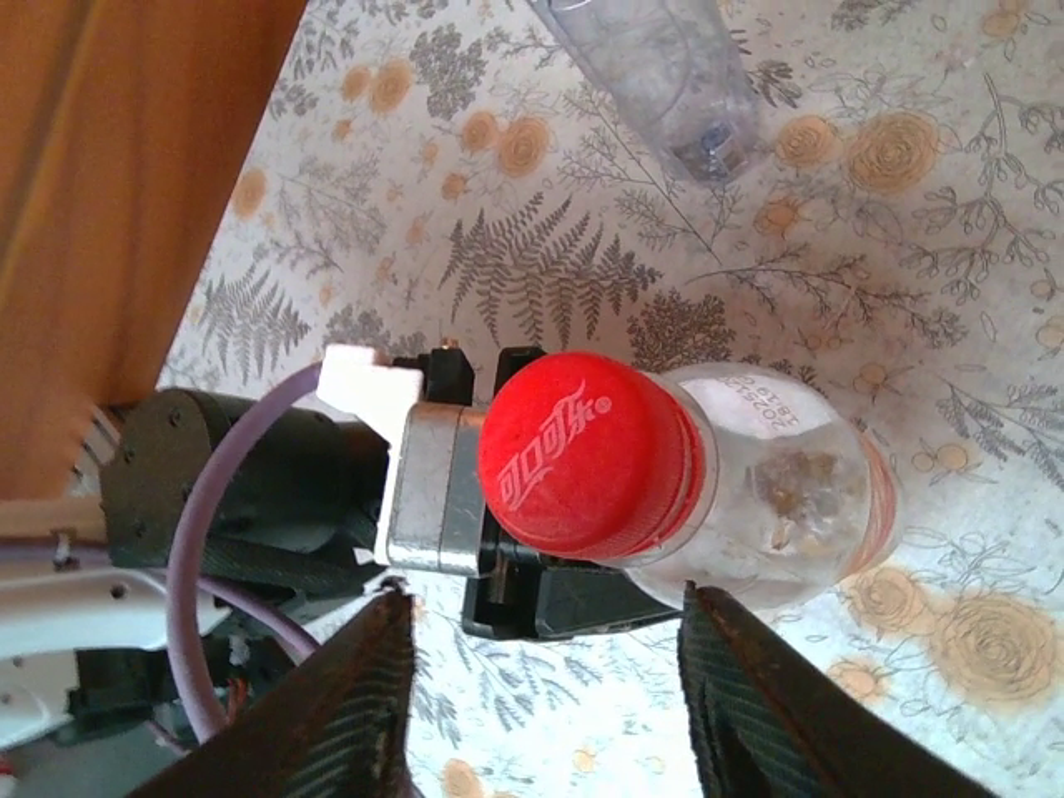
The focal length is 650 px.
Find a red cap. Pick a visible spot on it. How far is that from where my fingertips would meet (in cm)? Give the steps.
Where the fingertips would meet: pixel (548, 621), depth ≈ 9.6 cm
Red cap: pixel (592, 458), depth ≈ 8.8 cm
Forward = object depth − fingertip depth = 8.8 − 9.6 = -0.8 cm
Right of the fingertips ≈ 0.6 cm
Down from the fingertips ≈ -2.5 cm
Total distance = √(forward² + right² + down²) = √((-0.8)² + 0.6² + (-2.5)²) = 2.7 cm
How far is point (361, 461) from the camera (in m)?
0.244
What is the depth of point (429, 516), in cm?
15.4
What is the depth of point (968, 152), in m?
0.283
